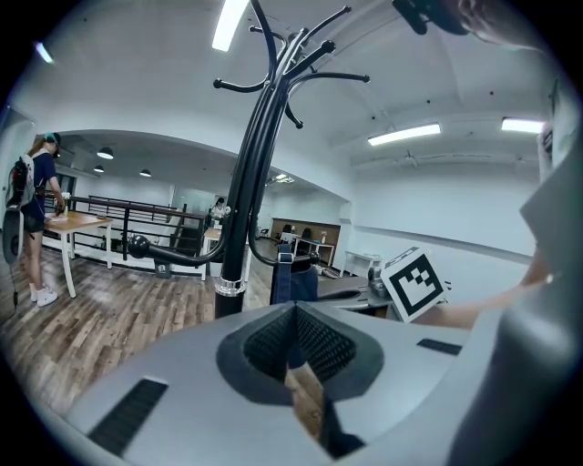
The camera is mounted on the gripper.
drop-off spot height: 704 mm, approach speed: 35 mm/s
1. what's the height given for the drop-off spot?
the drop-off spot height is 704 mm.
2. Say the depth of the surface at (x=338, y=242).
Around 12.9 feet.
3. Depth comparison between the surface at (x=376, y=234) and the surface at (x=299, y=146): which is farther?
The surface at (x=376, y=234).
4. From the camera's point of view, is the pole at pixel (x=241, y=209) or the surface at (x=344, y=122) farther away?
The surface at (x=344, y=122).
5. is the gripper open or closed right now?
looks at least partly open
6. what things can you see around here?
there's a black coat rack, a cube with a black and white marker, a person with a backpack, some tables, a railing and ceiling lights.
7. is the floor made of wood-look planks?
yes, it is
